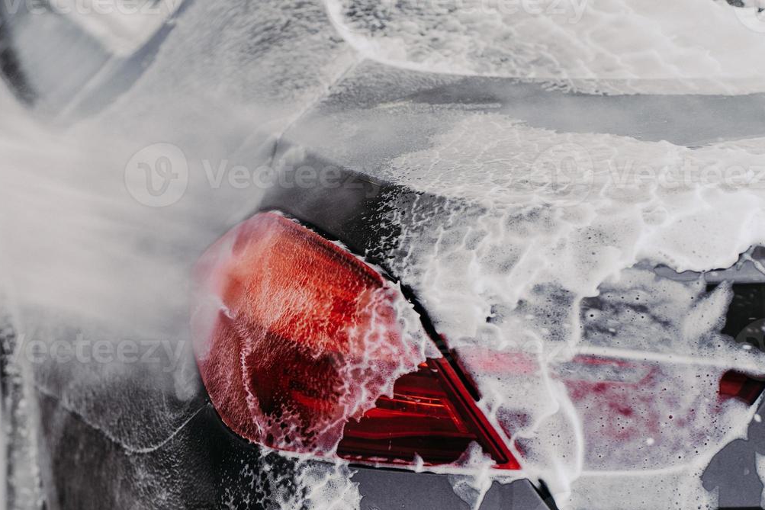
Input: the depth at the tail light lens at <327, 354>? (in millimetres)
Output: Close to 1178 millimetres.
